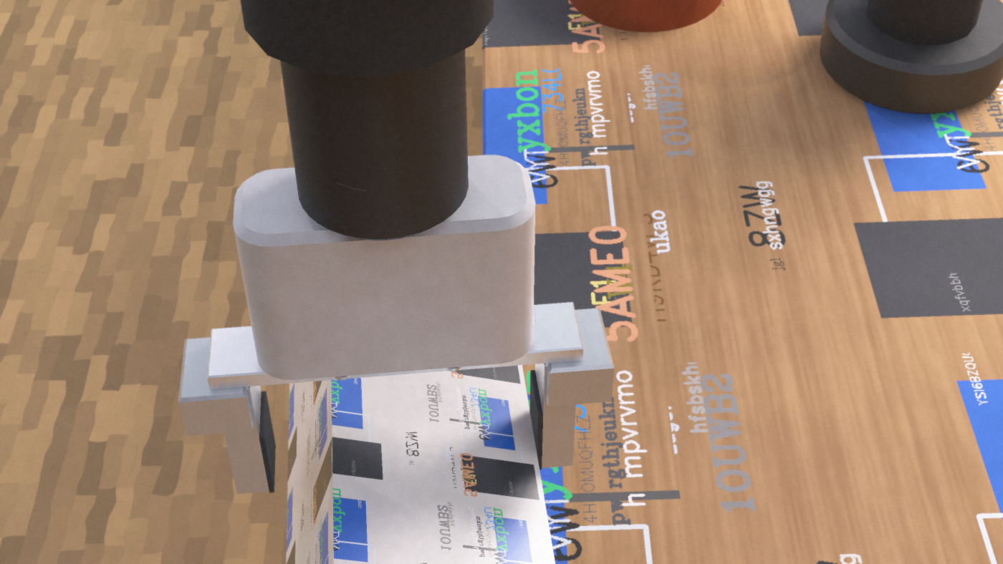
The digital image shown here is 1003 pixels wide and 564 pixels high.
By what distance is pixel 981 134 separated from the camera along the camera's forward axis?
2.456 feet

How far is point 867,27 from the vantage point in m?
0.765

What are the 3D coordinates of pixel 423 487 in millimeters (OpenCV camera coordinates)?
(-25, 65, 416)

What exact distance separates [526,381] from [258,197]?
28.1cm

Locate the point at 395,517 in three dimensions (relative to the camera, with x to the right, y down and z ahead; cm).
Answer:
(-3.3, 7.2, 40.3)

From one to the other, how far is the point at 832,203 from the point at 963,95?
11.4 cm

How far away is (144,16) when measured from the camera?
200.4 centimetres

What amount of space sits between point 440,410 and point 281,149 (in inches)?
54.03

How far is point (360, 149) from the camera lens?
33.5 cm

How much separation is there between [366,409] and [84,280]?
1266 millimetres

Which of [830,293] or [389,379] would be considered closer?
[389,379]

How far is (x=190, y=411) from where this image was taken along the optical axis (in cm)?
40.6

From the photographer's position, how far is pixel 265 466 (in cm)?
43.1

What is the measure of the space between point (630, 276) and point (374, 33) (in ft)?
1.285

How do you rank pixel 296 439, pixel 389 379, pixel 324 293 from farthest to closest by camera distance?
pixel 296 439
pixel 389 379
pixel 324 293

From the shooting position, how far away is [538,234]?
0.704 metres

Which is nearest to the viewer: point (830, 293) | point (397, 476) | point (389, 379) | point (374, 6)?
point (374, 6)

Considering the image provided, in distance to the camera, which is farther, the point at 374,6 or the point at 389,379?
the point at 389,379

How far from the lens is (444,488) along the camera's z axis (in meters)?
0.419

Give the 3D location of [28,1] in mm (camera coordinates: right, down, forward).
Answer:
(-736, -438, 2044)

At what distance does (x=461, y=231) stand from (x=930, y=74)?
1.516ft

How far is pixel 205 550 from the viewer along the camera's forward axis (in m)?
1.332
